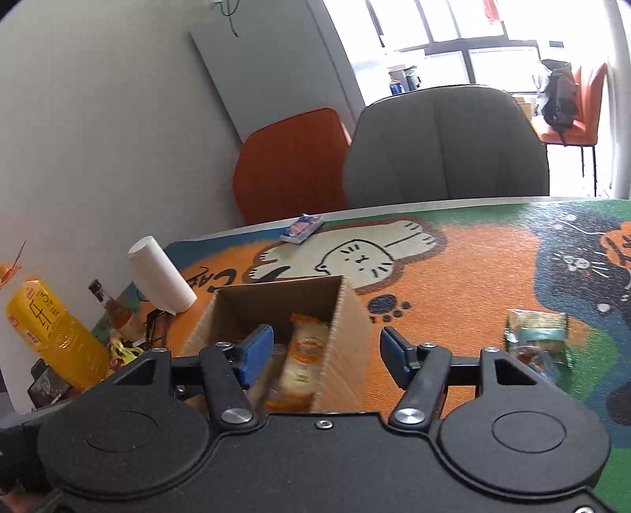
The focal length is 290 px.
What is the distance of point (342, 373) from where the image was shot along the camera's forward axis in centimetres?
20.5

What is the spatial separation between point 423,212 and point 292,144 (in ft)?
1.92

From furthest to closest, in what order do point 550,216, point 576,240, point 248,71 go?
point 248,71, point 550,216, point 576,240

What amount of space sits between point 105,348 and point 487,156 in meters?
0.90

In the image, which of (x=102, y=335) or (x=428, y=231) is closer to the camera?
(x=428, y=231)

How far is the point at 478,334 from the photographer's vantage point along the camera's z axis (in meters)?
0.27

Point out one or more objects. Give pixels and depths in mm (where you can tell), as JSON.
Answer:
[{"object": "yellow jug", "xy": [51, 332]}, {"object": "green-and-teal packet", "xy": [537, 340], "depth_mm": 210}]

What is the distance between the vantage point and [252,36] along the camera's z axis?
0.76 m

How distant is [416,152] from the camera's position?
2.054 ft

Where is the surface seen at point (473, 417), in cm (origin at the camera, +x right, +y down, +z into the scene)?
(3.3, 3.4, 5.2)

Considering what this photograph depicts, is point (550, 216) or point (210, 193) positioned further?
point (210, 193)

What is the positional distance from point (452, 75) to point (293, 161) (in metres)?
2.54

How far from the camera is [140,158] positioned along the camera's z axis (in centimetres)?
75.2

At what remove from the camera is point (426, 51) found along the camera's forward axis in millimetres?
2267

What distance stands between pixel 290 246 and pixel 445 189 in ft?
1.28

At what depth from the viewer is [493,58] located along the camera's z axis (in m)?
2.03

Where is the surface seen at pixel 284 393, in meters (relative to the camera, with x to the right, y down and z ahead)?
(-0.031, 0.105, 0.216)

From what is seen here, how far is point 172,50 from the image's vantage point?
0.77 m
